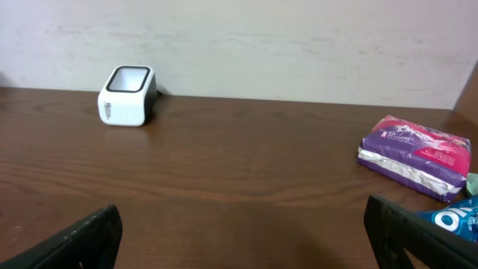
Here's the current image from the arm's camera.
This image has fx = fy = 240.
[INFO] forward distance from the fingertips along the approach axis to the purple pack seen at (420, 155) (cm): 22.4
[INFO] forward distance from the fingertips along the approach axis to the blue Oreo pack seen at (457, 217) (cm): 13.5
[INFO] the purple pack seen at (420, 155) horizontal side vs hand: right
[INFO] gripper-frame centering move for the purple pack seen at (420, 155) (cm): right: 25.7, down: 9.7
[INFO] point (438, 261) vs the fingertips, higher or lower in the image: lower
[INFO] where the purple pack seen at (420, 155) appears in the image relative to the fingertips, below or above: above
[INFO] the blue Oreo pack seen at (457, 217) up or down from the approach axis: down
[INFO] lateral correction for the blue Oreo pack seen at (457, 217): right
